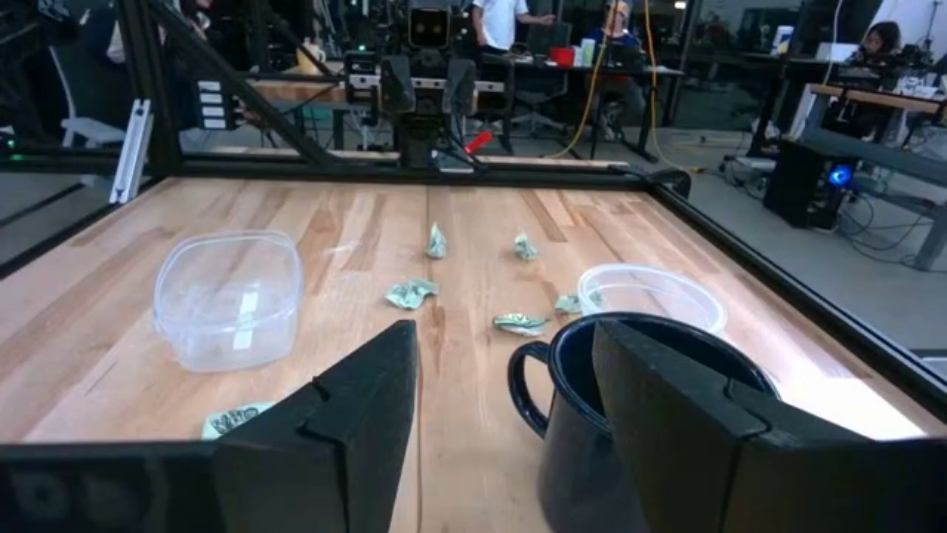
Tell me how the hand must move, in its own frame, to be at the black mug at pixel (589, 502).
Right: 43 mm / down: 121 mm / forward: 68 mm
